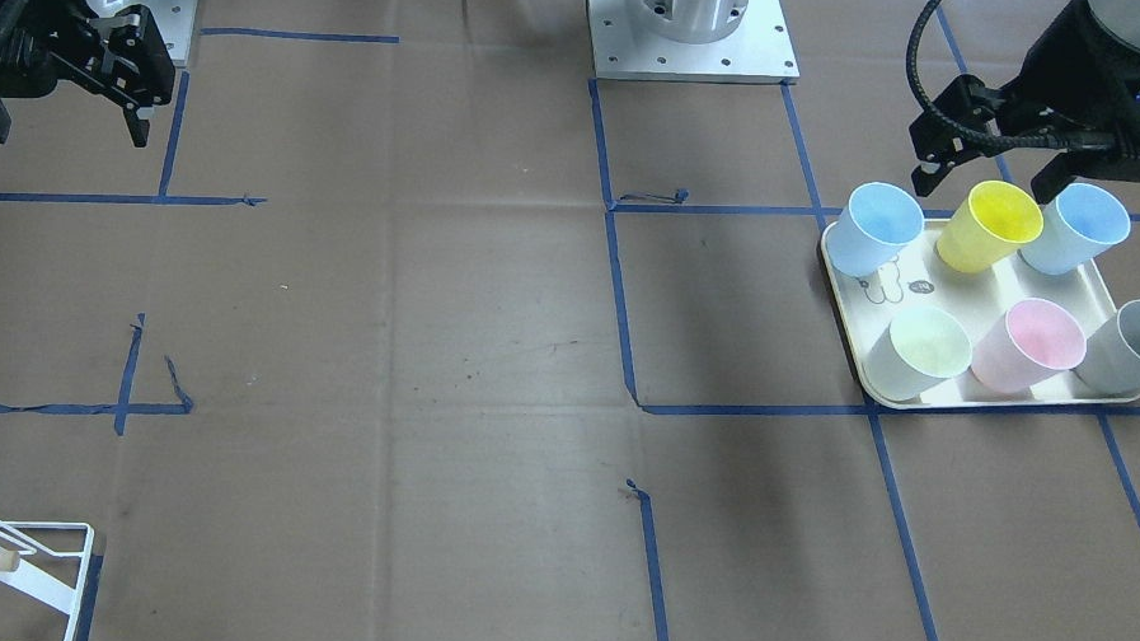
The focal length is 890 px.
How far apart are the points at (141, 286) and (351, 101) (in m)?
0.32
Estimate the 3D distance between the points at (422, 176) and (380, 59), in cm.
18.7
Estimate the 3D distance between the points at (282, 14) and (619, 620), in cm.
79.1
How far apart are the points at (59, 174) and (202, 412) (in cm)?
33.6
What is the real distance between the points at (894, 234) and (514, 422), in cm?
44.8
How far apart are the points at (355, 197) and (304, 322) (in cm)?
16.1
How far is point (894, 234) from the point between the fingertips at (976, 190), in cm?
28.5
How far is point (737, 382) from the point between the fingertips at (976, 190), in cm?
30.8
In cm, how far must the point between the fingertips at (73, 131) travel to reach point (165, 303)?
32.4
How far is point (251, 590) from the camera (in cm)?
76.6
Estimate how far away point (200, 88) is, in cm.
104.0
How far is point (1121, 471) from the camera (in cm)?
86.4
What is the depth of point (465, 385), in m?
0.87
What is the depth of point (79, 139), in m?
0.99
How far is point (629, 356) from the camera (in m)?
0.90
